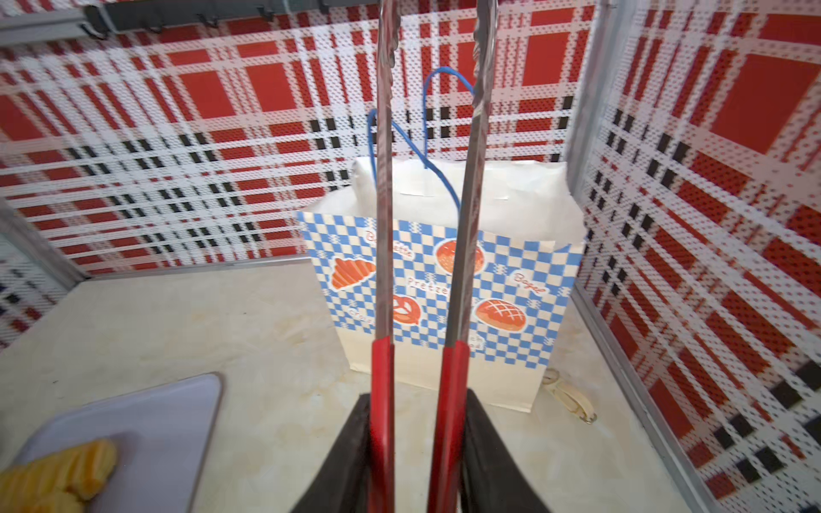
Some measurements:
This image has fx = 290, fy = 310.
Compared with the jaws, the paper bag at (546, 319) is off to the right.
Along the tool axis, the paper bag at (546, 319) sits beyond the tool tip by 16.2cm.
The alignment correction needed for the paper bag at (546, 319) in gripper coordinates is 13.1cm to the right and 9.7cm down.
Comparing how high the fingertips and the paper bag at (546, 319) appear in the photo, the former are lower.
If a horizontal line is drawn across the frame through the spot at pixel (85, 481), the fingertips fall above it.
